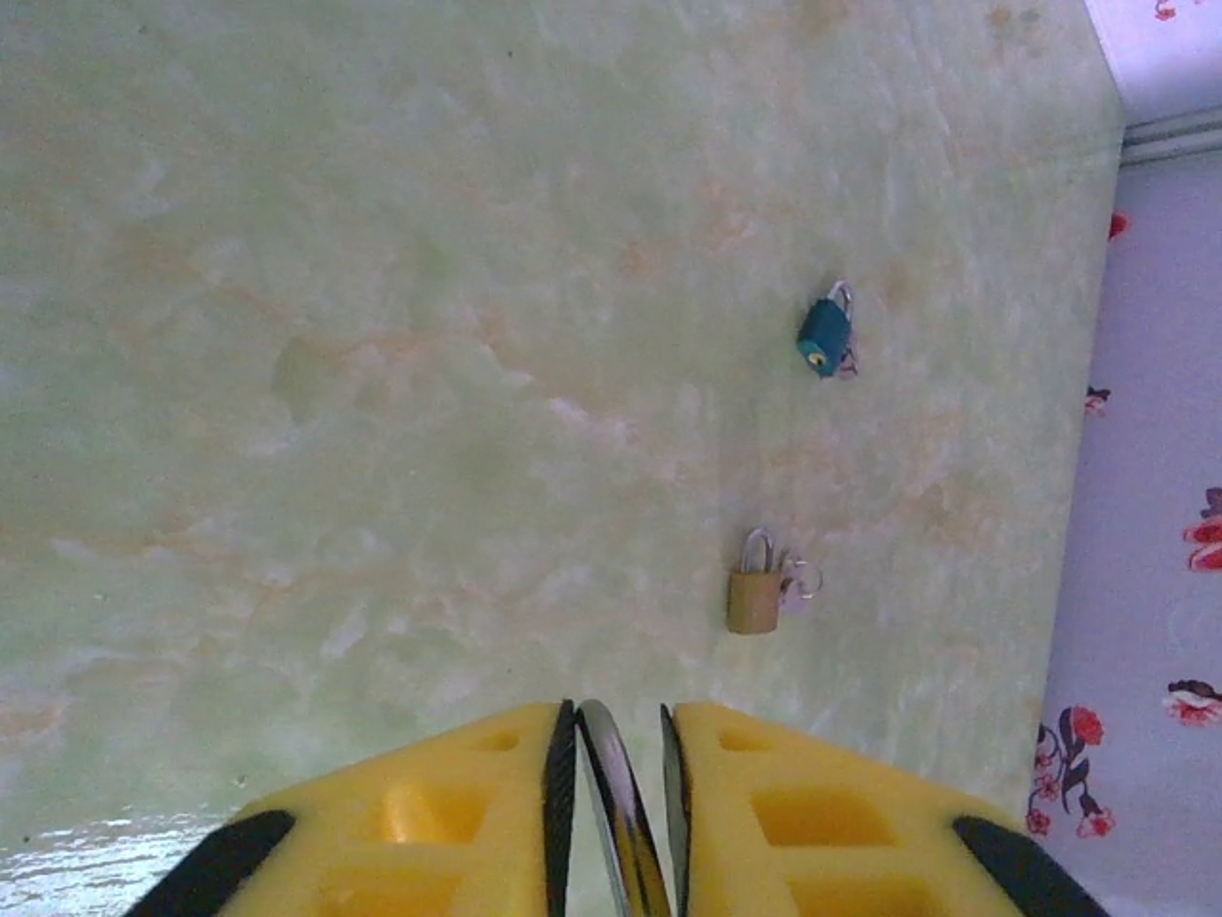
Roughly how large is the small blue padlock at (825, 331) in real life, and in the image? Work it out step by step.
True span ≈ 3.6 cm
Edges: (823, 295), (828, 377)
Span in pixels = √((828 − 823)² + (377 − 295)²) = 82 px
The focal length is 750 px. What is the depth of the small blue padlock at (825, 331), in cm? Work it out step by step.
Distance from the camera = focal length × true span ÷ span in pixels = 750 × 3.6 ÷ 82 = 32.9 cm
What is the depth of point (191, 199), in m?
0.159
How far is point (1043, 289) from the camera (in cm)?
55.0
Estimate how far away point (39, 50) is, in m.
0.140
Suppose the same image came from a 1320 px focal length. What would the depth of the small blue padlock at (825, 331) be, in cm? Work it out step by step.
Distance from the camera = focal length × true span ÷ span in pixels = 1320 × 3.6 ÷ 82 = 58.0 cm
